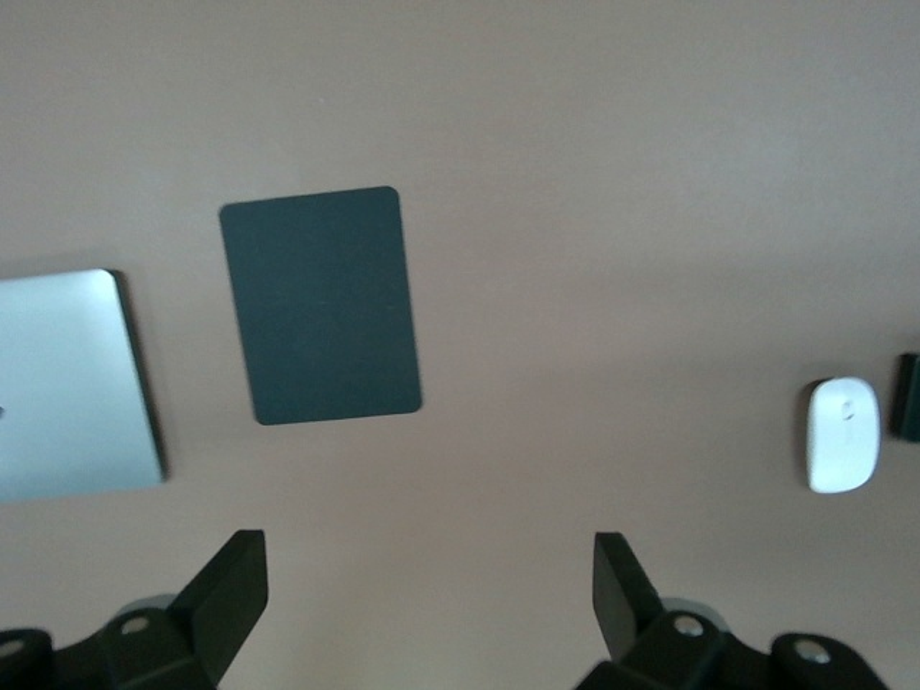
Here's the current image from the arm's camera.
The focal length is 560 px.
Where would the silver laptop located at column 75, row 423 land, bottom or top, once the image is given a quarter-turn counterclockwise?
bottom

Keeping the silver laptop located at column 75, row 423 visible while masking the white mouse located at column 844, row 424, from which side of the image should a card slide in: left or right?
right

